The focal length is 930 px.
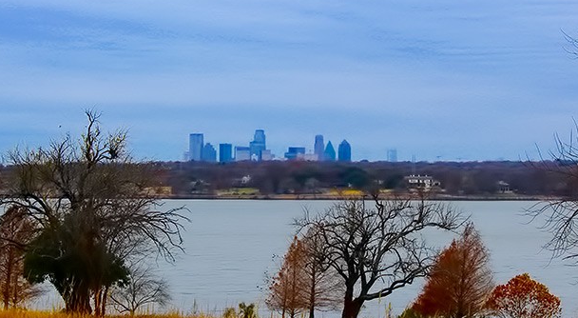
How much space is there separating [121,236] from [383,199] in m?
14.9

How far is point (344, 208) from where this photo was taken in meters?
41.0

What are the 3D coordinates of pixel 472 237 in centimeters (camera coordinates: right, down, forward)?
(1185, 506, 5969)

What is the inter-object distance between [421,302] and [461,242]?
5.46 m

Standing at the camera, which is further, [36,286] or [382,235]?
[36,286]

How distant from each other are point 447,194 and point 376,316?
74.3ft

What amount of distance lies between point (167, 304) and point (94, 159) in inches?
490

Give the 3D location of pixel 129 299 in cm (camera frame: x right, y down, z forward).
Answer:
(-855, 754, 5069)

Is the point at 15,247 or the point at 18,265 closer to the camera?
the point at 15,247

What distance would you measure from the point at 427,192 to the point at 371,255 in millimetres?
4514

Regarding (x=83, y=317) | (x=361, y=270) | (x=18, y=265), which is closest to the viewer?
(x=83, y=317)

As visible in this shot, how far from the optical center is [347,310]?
35309mm

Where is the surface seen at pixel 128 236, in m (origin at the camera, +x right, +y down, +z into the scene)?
(-5.43, 2.63, 32.02)

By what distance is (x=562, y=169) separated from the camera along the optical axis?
12.3 meters

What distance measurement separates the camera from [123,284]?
31.7 meters

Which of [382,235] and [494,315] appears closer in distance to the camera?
[382,235]

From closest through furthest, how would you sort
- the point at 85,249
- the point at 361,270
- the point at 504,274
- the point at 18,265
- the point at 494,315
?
the point at 85,249 < the point at 361,270 < the point at 18,265 < the point at 494,315 < the point at 504,274

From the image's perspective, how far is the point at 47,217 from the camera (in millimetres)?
33416

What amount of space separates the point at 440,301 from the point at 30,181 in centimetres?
2960

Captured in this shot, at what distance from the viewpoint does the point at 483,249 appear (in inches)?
2388

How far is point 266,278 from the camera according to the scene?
222 feet

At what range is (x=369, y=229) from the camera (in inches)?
1511

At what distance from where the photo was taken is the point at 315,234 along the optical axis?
128ft
